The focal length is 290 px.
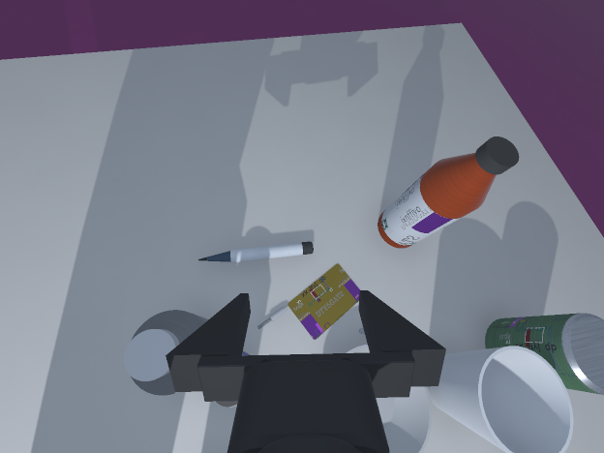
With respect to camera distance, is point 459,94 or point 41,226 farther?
point 459,94

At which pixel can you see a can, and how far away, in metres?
[562,346], 0.283 metres

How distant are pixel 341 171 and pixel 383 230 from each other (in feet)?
0.360

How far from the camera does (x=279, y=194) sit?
16.03 inches

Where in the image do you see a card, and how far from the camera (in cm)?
(325, 301), 36.5 cm

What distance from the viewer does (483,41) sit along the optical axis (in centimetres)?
175.5

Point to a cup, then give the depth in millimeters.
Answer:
[508, 400], 312 millimeters

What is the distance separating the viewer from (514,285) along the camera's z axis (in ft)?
1.371

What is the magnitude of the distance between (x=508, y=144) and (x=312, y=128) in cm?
27.6

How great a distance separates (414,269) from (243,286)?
232 millimetres

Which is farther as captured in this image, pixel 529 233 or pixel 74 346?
pixel 529 233

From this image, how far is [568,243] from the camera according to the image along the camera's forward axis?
460 mm

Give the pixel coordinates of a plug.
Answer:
(274,317)

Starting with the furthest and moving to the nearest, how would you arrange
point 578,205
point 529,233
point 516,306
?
point 578,205, point 529,233, point 516,306

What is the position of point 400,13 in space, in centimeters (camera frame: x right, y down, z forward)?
(57.9, -126.2, 171.9)

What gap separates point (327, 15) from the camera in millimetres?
1606

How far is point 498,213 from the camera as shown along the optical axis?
0.458 meters

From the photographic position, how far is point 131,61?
444 mm

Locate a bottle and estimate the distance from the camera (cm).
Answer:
(155, 348), 18.3 cm

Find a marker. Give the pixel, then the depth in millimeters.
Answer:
(262, 253), 358 millimeters

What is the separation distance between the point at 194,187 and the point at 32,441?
0.302 meters

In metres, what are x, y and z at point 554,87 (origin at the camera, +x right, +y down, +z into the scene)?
(1.477, -0.814, 1.709)

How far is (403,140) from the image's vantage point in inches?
18.80
